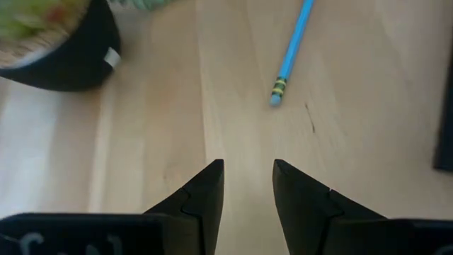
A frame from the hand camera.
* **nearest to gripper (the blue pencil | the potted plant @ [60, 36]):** the blue pencil
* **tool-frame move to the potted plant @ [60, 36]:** 122 mm to the left, 62 mm up, 66 mm forward
